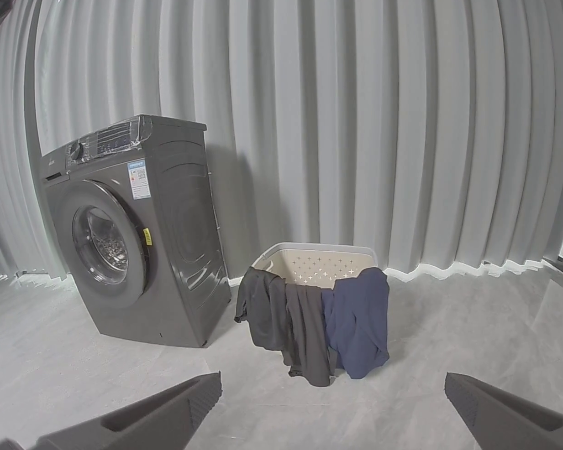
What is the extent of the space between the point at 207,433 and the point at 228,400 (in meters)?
0.127

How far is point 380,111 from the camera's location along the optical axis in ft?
3.305

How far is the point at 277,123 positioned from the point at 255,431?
125.6cm

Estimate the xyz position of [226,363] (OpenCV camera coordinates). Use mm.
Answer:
(-221, 499, 790)

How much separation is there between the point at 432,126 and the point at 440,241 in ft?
2.098

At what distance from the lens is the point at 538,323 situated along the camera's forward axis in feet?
2.041

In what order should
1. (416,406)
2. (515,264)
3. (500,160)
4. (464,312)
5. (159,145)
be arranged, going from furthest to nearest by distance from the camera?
1. (515,264)
2. (500,160)
3. (464,312)
4. (159,145)
5. (416,406)

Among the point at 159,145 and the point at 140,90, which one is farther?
the point at 140,90

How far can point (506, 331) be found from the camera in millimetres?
648

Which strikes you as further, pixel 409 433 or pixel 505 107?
pixel 505 107

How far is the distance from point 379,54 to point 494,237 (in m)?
1.217

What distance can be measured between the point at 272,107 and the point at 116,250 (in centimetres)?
93.4

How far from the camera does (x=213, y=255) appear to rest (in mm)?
1055

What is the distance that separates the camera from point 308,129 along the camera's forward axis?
1.097 metres

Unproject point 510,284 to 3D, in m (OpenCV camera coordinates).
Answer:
(1.307, 0.309, 0.943)

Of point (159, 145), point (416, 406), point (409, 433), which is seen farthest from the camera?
point (159, 145)

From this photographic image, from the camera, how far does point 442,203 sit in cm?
111.2

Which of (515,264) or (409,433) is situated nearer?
(409,433)

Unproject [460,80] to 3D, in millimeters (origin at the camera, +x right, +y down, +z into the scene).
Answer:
(837, -761, 888)

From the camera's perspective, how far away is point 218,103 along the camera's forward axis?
113.1cm

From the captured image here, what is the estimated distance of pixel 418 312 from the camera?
2.965 ft

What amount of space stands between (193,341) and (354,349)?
2.020 ft

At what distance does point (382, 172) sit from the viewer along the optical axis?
3.579 ft
